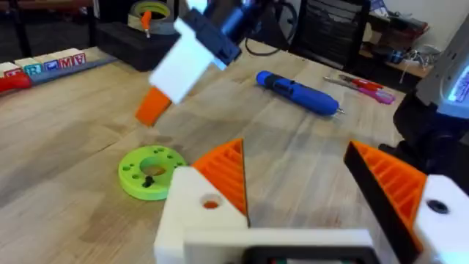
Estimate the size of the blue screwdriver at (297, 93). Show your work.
True size ≈ 20.6 cm
Opposite edges: (256, 77), (338, 110)
Size in the image = sqrt((338 - 256)^2 + (110 - 77)^2) = 88 px
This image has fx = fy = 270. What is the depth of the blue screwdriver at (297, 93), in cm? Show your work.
Depth = focal length * true size / size in the image = 270 * 20.6 / 88 = 63.2 cm
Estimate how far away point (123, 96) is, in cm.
51.6
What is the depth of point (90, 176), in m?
0.348
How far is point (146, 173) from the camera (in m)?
0.361
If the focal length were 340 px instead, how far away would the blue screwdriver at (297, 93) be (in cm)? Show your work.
Depth = focal length * true size / size in the image = 340 * 20.6 / 88 = 79.6 cm
